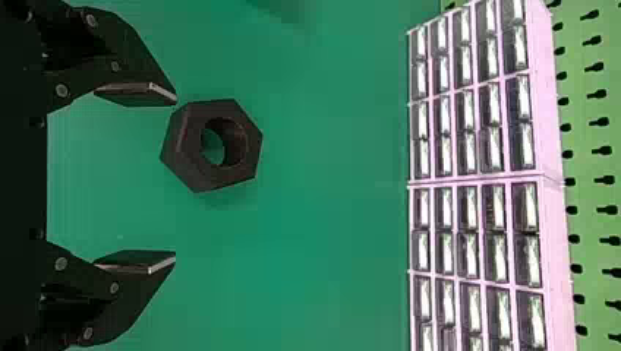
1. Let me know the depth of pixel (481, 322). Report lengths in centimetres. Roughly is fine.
around 49 centimetres
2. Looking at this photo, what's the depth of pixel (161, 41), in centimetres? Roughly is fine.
around 33 centimetres
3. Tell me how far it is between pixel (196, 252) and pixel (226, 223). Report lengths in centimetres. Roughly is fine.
around 5 centimetres
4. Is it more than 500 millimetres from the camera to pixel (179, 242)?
no
